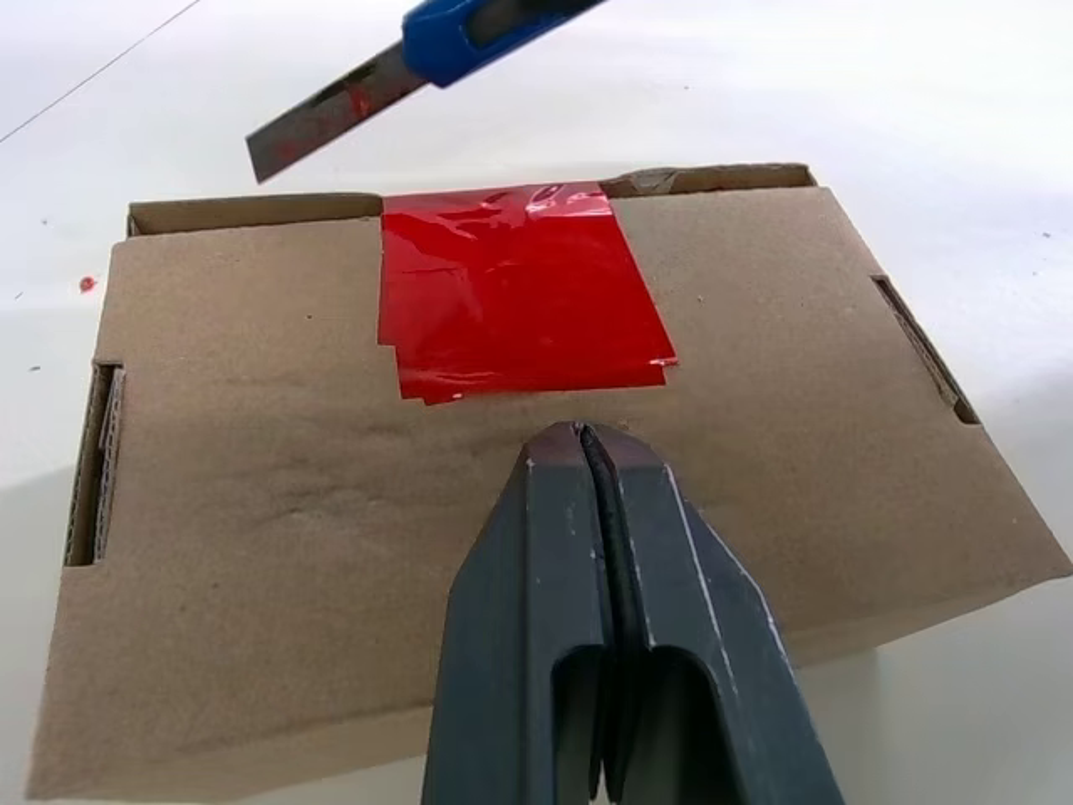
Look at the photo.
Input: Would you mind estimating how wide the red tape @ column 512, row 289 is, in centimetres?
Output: approximately 4.9 cm
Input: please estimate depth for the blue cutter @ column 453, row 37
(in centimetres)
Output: approximately 11.7 cm
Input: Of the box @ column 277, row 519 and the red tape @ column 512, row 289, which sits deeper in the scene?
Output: the red tape
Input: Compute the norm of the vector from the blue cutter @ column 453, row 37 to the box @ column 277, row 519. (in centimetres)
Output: approximately 8.8 cm
